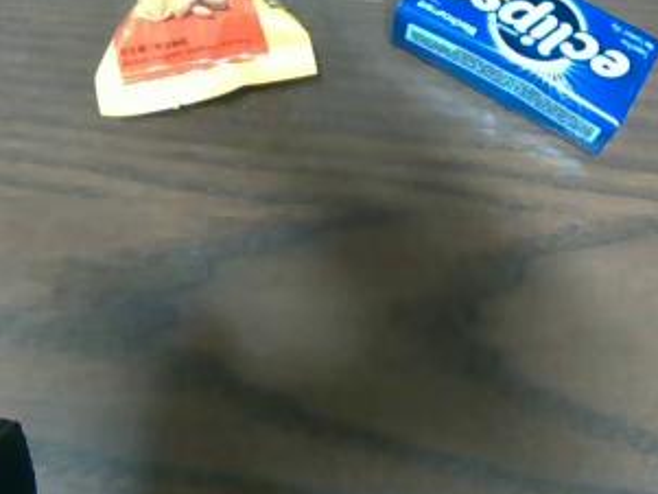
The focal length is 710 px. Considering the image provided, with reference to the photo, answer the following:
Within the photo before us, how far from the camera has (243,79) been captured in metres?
0.21

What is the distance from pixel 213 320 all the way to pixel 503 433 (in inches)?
3.39

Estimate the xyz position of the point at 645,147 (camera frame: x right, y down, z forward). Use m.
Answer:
(0.102, -0.032, 0.223)

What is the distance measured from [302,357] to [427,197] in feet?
0.20

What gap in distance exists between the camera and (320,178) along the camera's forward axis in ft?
0.72

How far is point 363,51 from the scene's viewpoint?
0.769ft

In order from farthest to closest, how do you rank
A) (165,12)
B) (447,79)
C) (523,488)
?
1. (447,79)
2. (165,12)
3. (523,488)

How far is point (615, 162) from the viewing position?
22.1cm

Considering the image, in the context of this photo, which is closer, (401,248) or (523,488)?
(523,488)

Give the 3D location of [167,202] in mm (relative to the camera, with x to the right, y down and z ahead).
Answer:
(-49, -14, 215)

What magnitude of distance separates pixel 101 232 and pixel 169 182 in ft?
0.08

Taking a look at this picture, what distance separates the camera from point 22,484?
0.10 meters

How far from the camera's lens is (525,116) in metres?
0.22

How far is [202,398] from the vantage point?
196mm

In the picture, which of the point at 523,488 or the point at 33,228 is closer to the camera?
the point at 523,488

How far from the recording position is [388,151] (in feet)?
0.73

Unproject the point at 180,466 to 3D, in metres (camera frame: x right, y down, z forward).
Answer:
(-0.039, 0.057, 0.191)

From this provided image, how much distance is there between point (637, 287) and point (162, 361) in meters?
0.14

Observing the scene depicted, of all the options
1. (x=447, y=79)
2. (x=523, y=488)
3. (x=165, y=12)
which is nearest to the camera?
(x=523, y=488)

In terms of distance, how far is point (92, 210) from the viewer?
0.21m

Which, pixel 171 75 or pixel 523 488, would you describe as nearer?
pixel 523 488
